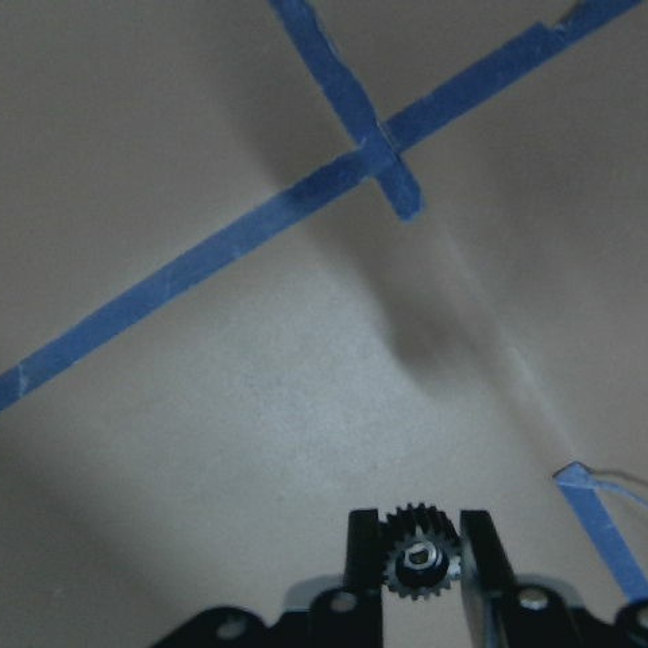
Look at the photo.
Input: Estimate the sideways and vertical offset of the gear located at 421,540 from the gripper's line of sight. Use a full sentence.
Output: To aim the arm at the gear located at 421,540, jog it 0 mm to the right and 5 mm up.
